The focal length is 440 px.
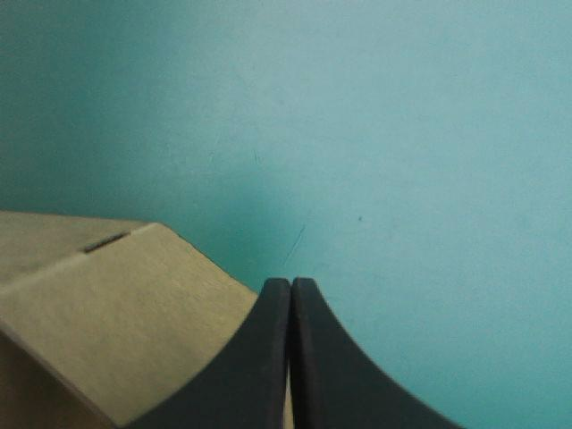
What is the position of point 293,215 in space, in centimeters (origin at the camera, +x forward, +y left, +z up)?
(27.1, -0.5, -1.4)

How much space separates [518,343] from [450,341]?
0.145 ft

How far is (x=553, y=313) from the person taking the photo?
28.3cm

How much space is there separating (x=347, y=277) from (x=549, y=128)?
15.6cm

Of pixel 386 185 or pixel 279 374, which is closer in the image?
pixel 279 374

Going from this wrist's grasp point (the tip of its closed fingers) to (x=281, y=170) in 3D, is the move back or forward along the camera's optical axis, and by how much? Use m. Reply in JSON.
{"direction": "forward", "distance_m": 0.147}

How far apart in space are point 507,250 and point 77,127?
10.68 inches

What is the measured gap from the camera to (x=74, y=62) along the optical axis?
0.257 meters

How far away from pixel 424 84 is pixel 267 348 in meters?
0.230

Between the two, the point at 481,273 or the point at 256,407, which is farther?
the point at 481,273

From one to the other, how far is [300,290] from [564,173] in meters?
0.244

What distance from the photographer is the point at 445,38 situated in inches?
10.71

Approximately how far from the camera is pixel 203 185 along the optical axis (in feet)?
0.871

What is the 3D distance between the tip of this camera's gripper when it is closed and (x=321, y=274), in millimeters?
154

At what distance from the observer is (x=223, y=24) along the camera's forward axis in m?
0.263

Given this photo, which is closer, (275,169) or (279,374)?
(279,374)

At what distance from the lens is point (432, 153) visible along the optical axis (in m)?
0.275

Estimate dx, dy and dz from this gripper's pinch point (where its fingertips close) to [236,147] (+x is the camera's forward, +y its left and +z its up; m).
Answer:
(0.144, 0.031, 0.060)

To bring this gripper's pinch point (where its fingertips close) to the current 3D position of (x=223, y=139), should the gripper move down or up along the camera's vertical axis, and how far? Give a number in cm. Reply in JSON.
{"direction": "up", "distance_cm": 6.5}

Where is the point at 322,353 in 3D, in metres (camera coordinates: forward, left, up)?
(0.082, -0.007, -0.029)

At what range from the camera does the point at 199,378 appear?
0.073m

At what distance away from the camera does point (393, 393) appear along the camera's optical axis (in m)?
0.070

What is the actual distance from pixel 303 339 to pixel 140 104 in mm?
210

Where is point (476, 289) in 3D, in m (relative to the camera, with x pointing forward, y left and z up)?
(0.280, -0.121, -0.060)

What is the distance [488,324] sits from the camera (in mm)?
281
